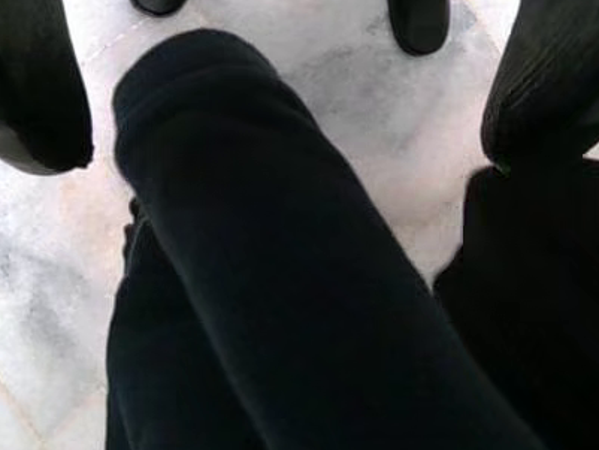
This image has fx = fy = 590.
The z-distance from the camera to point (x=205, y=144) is 9.1 centimetres.
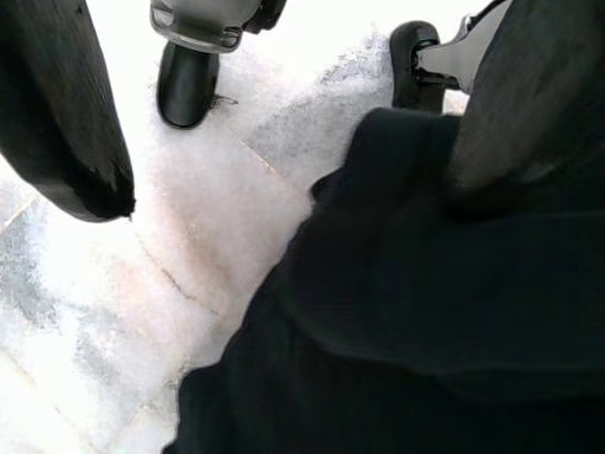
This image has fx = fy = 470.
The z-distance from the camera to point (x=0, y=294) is 55.0 centimetres.
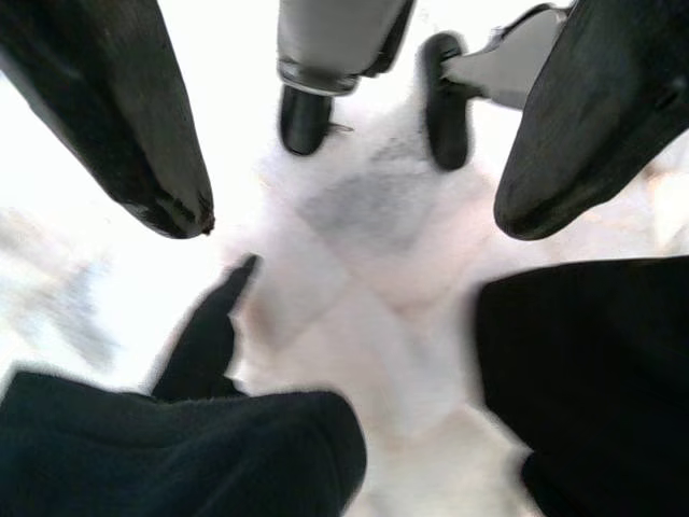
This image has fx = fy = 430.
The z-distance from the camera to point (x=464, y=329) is 65.6 centimetres.
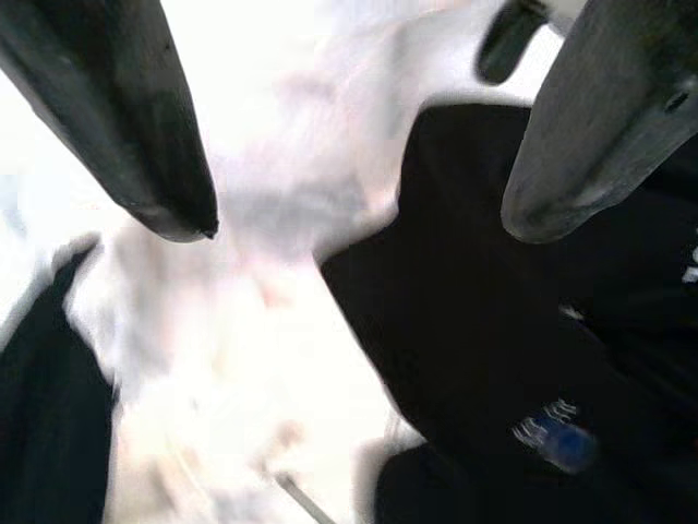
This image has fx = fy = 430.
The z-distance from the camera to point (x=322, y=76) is 66.1 centimetres.
